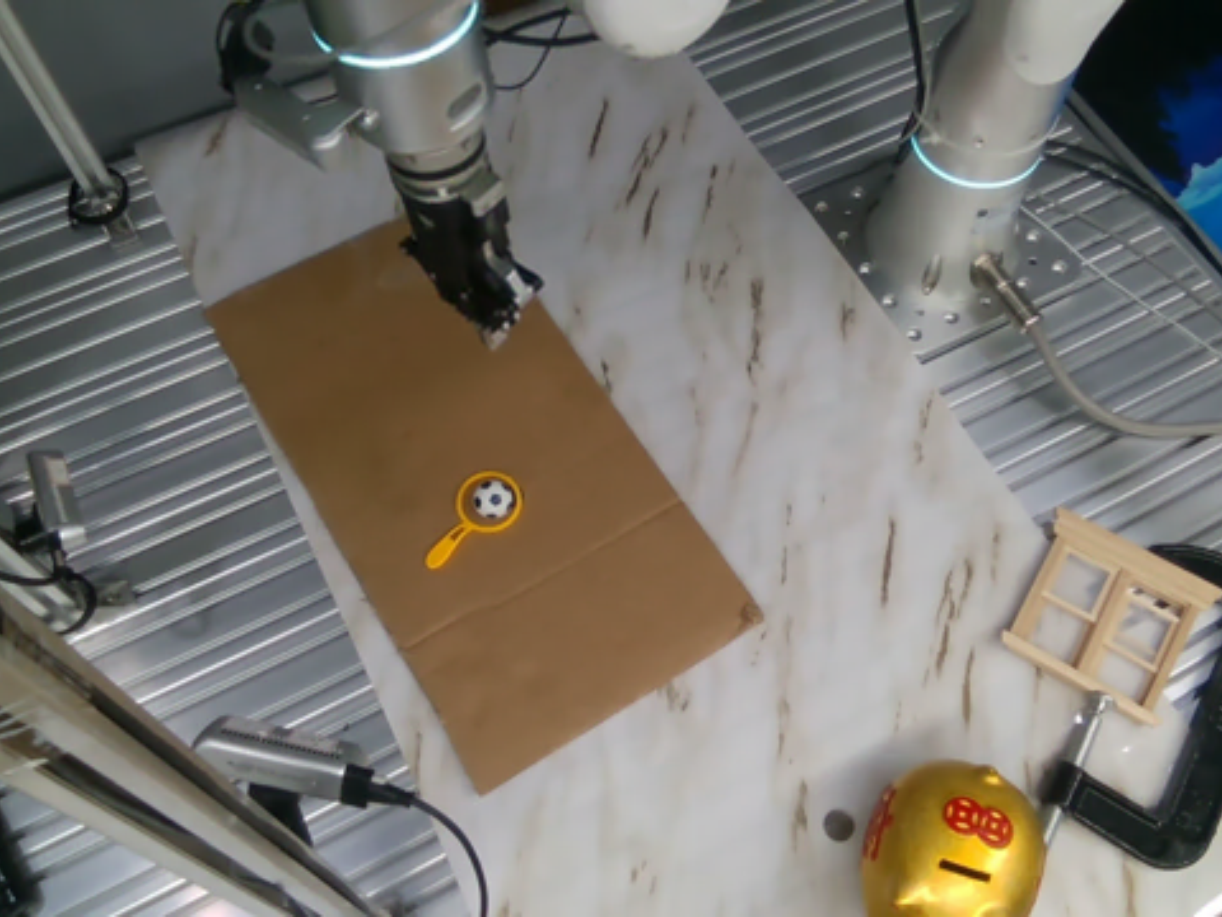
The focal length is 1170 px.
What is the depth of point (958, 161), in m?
1.06
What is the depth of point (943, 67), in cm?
101.0
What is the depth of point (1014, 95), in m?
0.98
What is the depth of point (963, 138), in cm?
103.4
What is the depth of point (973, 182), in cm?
107.2
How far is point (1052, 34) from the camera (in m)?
0.91
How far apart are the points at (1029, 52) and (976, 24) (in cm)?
5.2
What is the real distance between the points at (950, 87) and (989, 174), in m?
0.10
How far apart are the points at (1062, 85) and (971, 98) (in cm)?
7.6
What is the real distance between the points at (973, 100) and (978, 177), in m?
0.09
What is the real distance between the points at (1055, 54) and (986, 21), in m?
0.06
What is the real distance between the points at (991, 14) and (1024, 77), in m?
0.06
